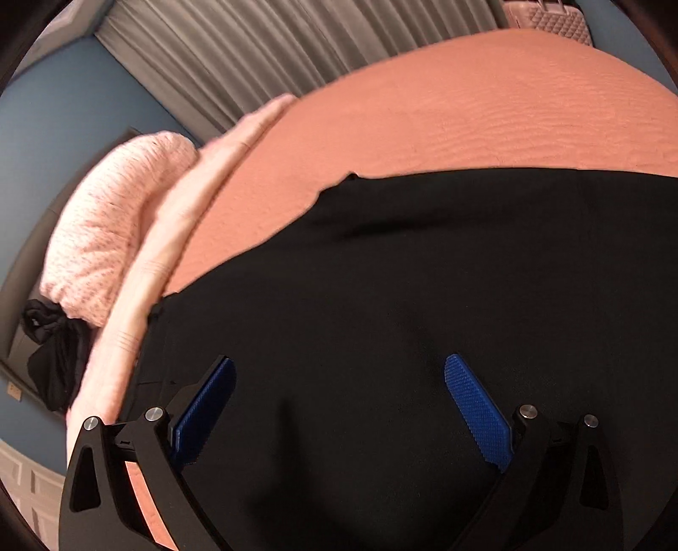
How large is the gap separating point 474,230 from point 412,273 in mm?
54

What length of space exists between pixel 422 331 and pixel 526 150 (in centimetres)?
23.0

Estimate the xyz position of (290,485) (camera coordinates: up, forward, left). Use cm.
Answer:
(-11.4, 11.5, 2.9)

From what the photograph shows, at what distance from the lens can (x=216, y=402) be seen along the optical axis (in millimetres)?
88

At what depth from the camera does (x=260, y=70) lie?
3.834 ft

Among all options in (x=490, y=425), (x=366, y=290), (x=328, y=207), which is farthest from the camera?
(x=328, y=207)

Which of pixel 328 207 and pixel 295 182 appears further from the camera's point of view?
pixel 295 182

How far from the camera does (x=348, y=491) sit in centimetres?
10.3

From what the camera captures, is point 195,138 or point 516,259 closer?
point 516,259

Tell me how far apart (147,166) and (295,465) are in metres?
0.997

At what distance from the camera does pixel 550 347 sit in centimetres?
9.7

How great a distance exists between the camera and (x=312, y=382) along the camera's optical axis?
0.499 feet

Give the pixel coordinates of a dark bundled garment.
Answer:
(51, 360)

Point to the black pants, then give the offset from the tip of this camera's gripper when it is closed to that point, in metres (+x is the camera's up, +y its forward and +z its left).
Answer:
[403, 297], offset (0.027, 0.028, -0.039)

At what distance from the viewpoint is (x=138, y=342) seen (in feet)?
1.128

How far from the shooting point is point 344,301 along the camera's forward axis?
177 millimetres

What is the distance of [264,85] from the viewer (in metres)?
1.257

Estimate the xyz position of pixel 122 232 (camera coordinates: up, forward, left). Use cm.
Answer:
(16.1, 57.7, 66.7)

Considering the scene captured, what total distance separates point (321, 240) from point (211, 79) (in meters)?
1.854

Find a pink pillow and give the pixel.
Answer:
(115, 229)
